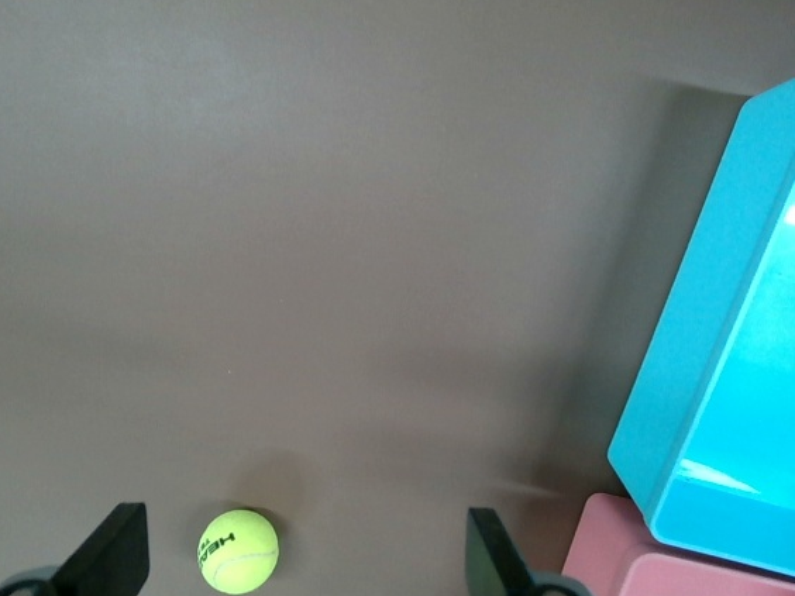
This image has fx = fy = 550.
Of the two upright gridlines in a rule-of-thirds overlay, which one, left or right, is closer to the pink bin at (618,544)?
Answer:
right
Should the camera pan left to bring the tennis ball to the centre of the shot?
Answer:
yes
Should the camera pan right to bring the tennis ball to the centre of the shot?
Answer:
no
